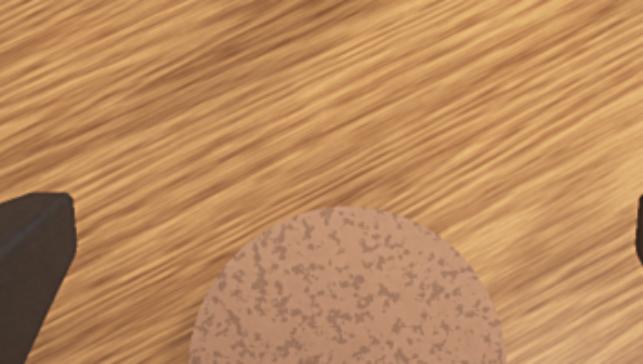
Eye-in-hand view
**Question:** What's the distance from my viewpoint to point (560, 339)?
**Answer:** As far as I can tell, point (560, 339) is 28.3 centimetres from the camera.

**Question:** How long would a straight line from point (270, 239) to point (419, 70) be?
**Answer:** Measured point to point, point (270, 239) and point (419, 70) are 7.1 centimetres apart.

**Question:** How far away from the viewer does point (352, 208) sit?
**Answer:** The camera is separated from point (352, 208) by 29.2 centimetres.

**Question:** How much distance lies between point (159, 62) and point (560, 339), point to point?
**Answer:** The distance separating point (159, 62) and point (560, 339) is roughly 14.6 centimetres.

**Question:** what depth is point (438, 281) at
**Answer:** From the lens, point (438, 281) is about 28.5 centimetres away.

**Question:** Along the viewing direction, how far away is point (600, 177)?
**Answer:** The camera is separated from point (600, 177) by 29.7 centimetres.

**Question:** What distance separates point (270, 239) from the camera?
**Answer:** Point (270, 239) is at a depth of 29.0 centimetres.

